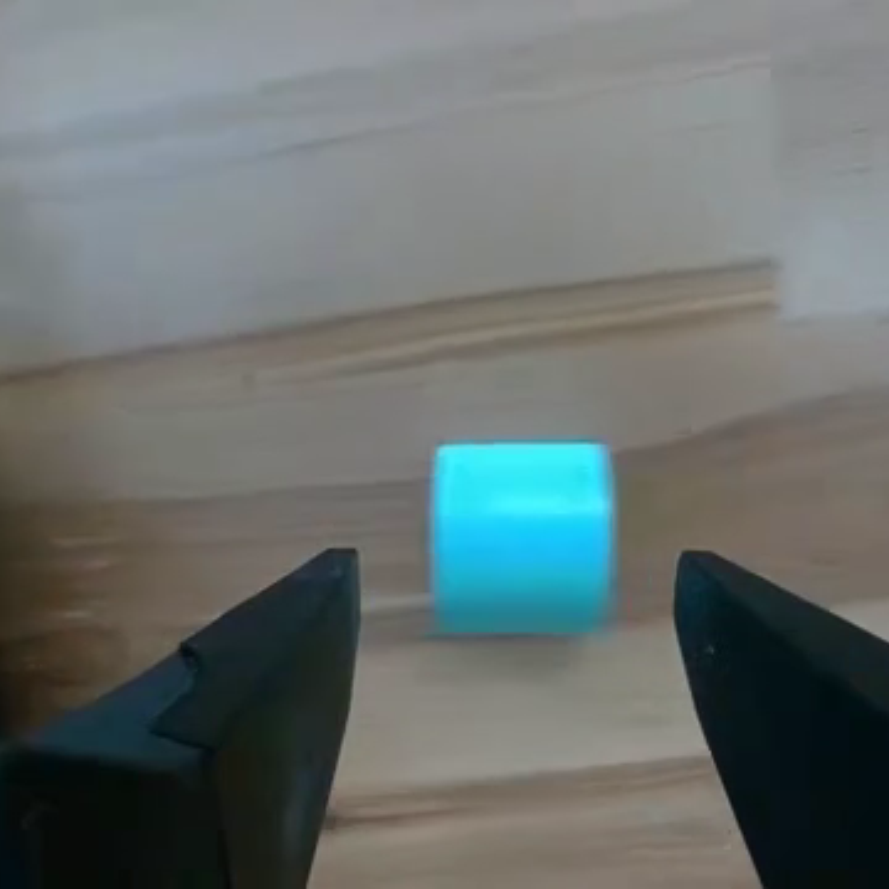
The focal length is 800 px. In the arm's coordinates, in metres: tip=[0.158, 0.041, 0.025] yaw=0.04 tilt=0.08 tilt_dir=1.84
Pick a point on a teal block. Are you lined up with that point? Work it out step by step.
Teal block: at (524, 534)
Where the gripper would land: (525, 534)
Gap right in the image ≈ 0.000 m
Gap up in the image ≈ 0.000 m
Image right, in the arm's axes = (cos(yaw), sin(yaw)) = (cos(0.04), sin(0.04)) = (0.999, 0.040)
Image up, in the arm's axes = (-sin(yaw), cos(yaw)) = (-0.040, 0.999)
Move = gap right * image right + gap up * image up = 0.000 * (0.999, 0.040) + 0.000 * (-0.040, 0.999) = (0.000, 0.000) m
New position = tip + move = (0.158, 0.041) + (0.000, 0.000) = (0.158, 0.041) m
Distance to move = sqrt(0.000^2 + 0.000^2) = 0.000 m
Lined up (within 0.02 m)? 0.000 < 0.02, so yes
